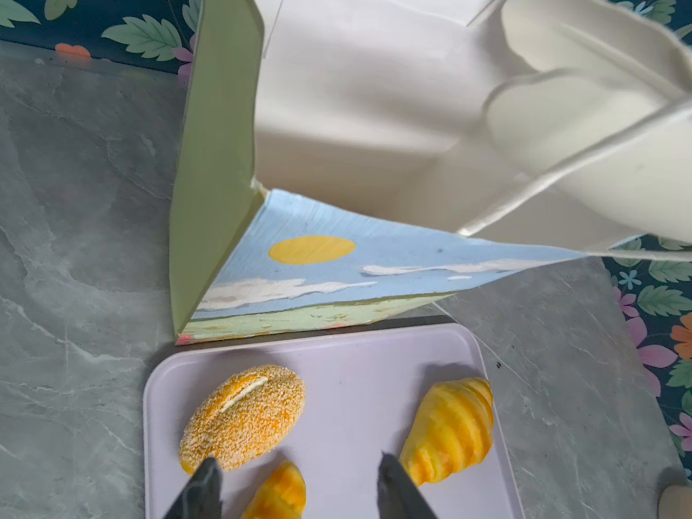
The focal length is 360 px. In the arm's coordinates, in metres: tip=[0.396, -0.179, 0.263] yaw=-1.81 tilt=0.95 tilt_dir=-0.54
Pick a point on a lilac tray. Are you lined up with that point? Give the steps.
Lilac tray: at (368, 375)
Where the gripper would land if it went straight down: (187, 457)
Gap right in the picture ≈ 0.182 m
Gap up in the picture ≈ 0.069 m
Picture right, in the arm's axes = (cos(yaw), sin(yaw)) = (cos(-1.81), sin(-1.81)) = (-0.237, -0.972)
Picture up, in the arm's axes = (-sin(yaw), cos(yaw)) = (0.972, -0.237)
Move = gap right * picture right + gap up * picture up = 0.182 * (-0.237, -0.972) + 0.069 * (0.972, -0.237) = (0.024, -0.193) m
Goal = tip + move = (0.396, -0.179) + (0.024, -0.193) = (0.420, -0.372) m
Length of the move = sqrt(0.024^2 + (-0.193)^2) = 0.194 m
Lined up (within 0.02 m)? 0.194 >= 0.02, so no
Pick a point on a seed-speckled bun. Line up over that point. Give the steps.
Seed-speckled bun: at (253, 408)
Where the gripper would land if it went straight down: (187, 457)
Gap right in the picture ≈ 0.043 m
Gap up in the picture ≈ 0.031 m
Picture right, in the arm's axes = (cos(yaw), sin(yaw)) = (cos(-1.81), sin(-1.81)) = (-0.237, -0.972)
Picture up, in the arm's axes = (-sin(yaw), cos(yaw)) = (0.972, -0.237)
Move = gap right * picture right + gap up * picture up = 0.043 * (-0.237, -0.972) + 0.031 * (0.972, -0.237) = (0.020, -0.049) m
Goal = tip + move = (0.396, -0.179) + (0.020, -0.049) = (0.416, -0.228) m
Length of the move = sqrt(0.020^2 + (-0.049)^2) = 0.053 m
Lined up before moving (within 0.02 m)? 0.053 >= 0.02, so no
